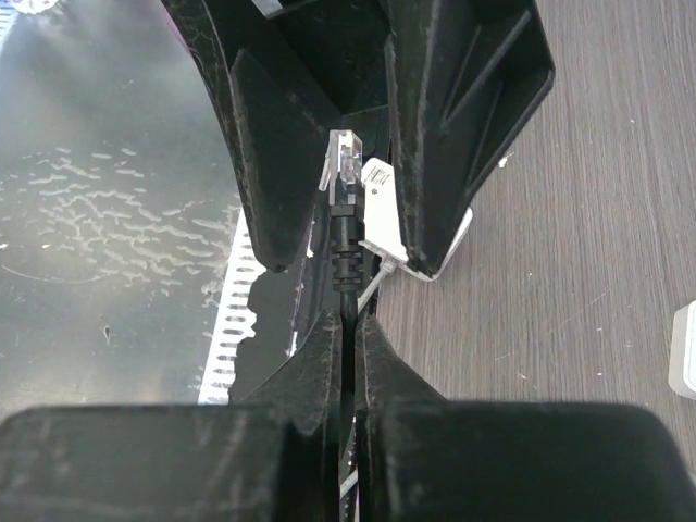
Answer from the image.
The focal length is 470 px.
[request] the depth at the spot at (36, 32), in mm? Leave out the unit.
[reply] 563
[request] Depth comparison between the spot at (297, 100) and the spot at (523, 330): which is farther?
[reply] spot at (523, 330)
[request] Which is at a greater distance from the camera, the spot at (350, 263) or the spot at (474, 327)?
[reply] spot at (474, 327)
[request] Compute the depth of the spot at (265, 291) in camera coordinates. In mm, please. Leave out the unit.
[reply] 401
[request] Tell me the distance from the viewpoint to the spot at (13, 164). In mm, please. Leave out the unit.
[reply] 488
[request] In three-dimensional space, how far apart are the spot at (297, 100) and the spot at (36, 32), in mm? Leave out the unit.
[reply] 563
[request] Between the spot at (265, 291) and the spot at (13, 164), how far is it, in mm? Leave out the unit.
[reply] 313
